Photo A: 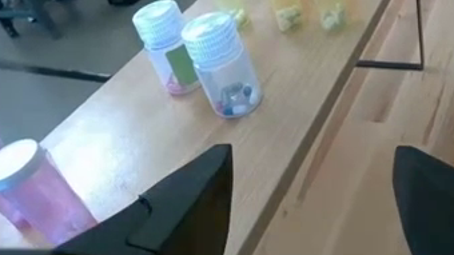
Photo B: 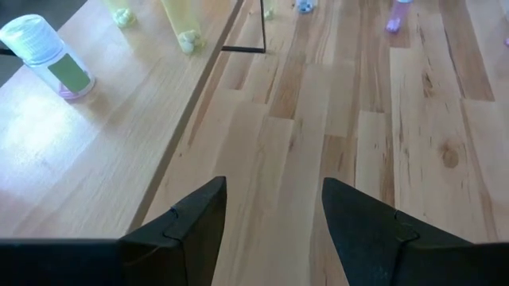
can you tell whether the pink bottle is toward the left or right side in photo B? left
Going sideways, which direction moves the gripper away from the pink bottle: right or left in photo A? right
